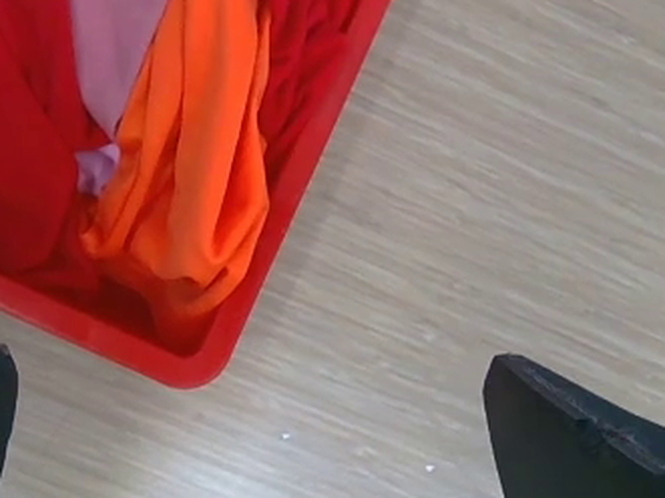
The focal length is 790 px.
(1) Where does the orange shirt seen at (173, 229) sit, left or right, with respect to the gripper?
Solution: Left
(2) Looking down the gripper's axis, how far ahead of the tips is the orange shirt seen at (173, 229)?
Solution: 15cm
